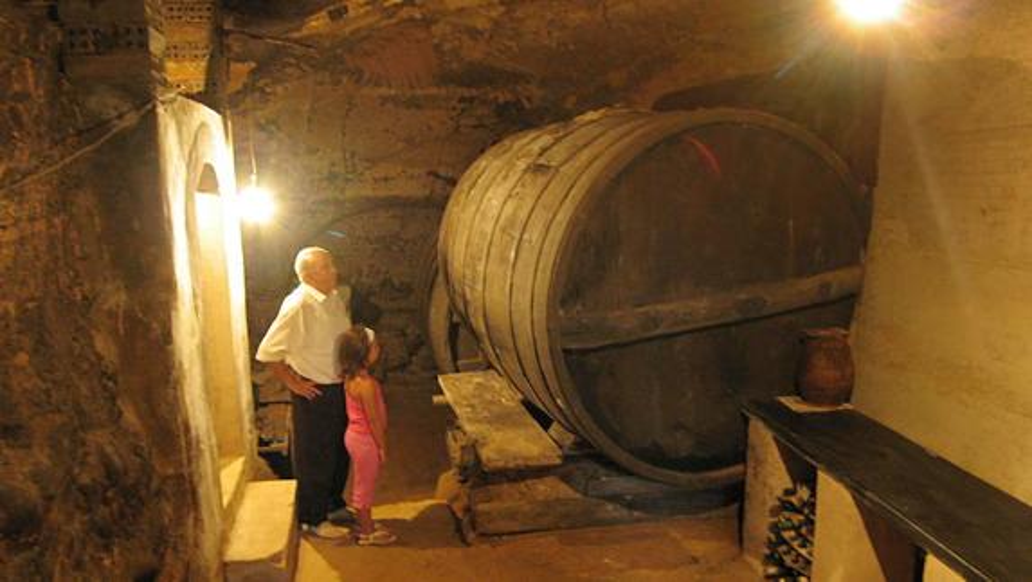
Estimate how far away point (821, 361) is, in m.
3.268
